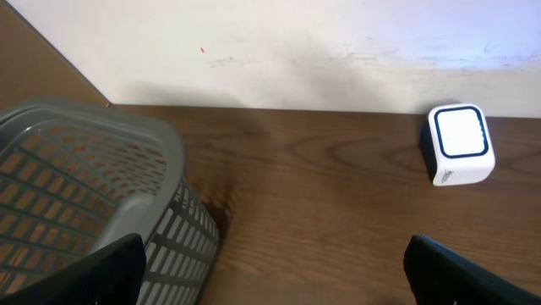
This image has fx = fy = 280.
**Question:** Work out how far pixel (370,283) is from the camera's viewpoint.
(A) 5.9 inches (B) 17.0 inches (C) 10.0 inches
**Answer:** B

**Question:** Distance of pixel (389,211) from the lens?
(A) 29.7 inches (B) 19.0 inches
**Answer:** B

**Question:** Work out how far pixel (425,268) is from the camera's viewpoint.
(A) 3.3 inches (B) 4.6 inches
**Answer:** A

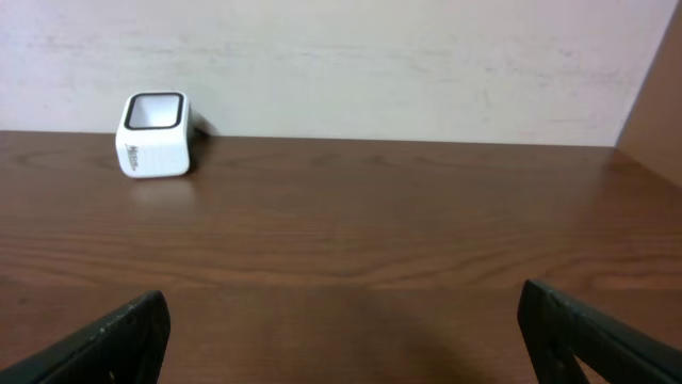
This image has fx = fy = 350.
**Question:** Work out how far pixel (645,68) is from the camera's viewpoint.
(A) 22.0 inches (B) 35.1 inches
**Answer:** A

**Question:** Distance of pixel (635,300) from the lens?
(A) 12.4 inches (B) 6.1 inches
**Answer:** A

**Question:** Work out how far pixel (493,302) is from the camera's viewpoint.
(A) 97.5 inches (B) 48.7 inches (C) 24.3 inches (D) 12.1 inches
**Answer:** D

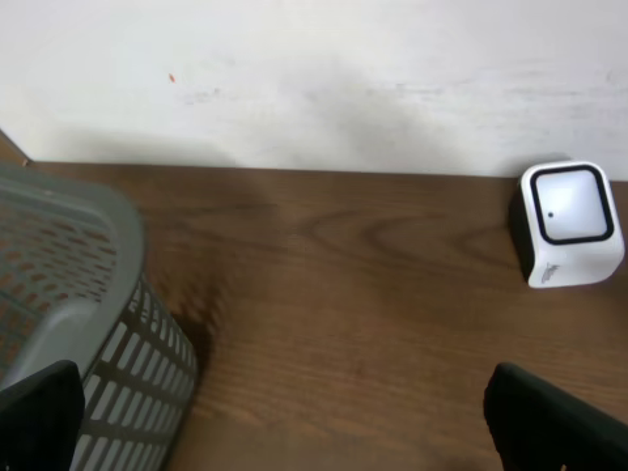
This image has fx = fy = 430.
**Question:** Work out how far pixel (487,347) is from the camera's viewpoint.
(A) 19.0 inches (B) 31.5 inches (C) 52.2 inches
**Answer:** A

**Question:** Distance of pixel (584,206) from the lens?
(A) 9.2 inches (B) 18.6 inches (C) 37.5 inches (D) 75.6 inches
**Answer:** B

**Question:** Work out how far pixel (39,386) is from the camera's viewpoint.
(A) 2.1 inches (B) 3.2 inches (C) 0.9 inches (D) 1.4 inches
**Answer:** B

